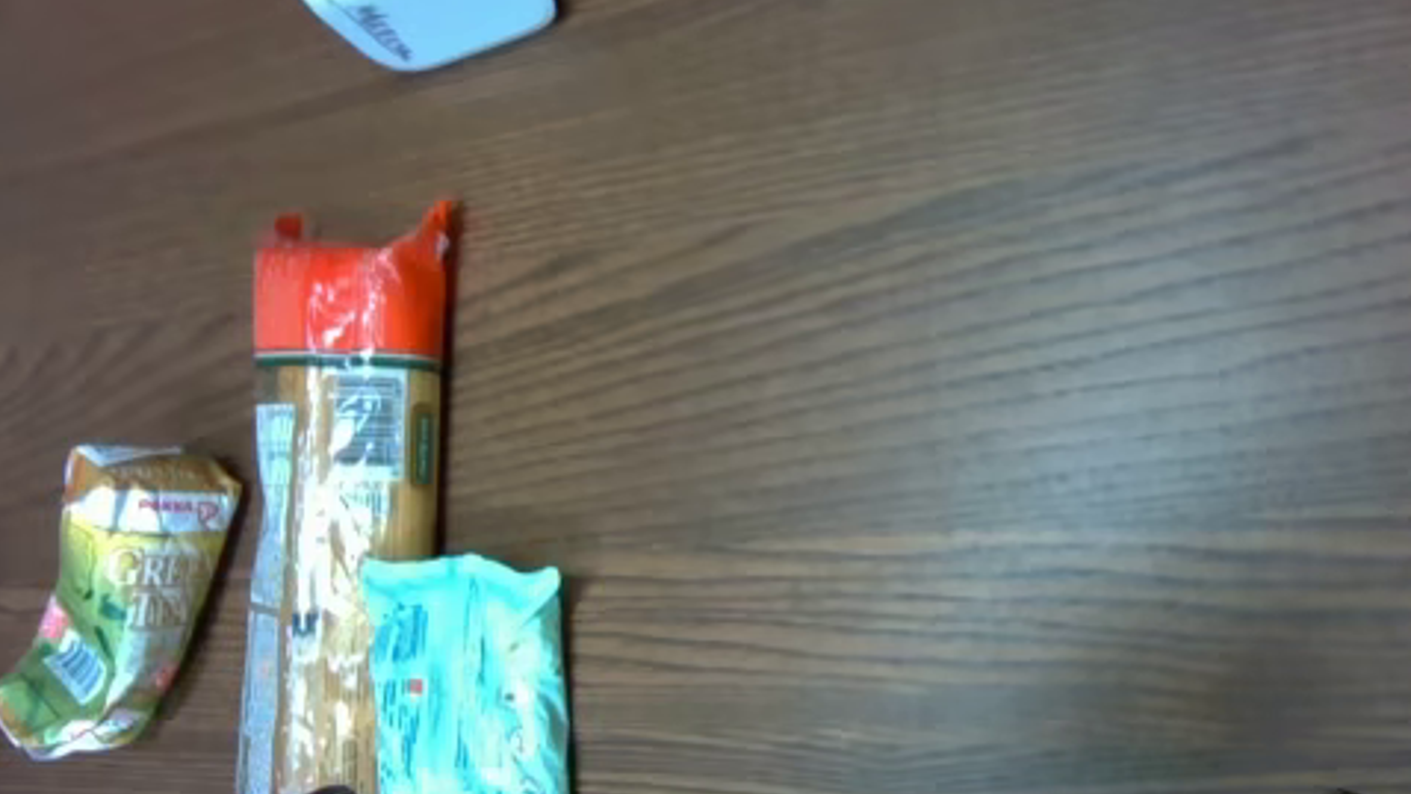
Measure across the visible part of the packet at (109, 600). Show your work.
Real size ~ 14.1 cm
Edges: (54, 758), (164, 449)
Size in pixels = sqrt((164 - 54)**2 + (758 - 449)**2) = 328 px
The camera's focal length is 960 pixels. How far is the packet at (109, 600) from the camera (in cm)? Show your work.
Distance from the camera = focal length * real size / size in pixels = 960 * 14.1 / 328 = 41.3 cm
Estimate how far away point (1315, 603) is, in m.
0.297
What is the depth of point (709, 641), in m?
0.359
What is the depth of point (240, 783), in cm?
38.2
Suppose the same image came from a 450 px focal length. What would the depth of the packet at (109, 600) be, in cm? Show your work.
Distance from the camera = focal length * real size / size in pixels = 450 * 14.1 / 328 = 19.3 cm
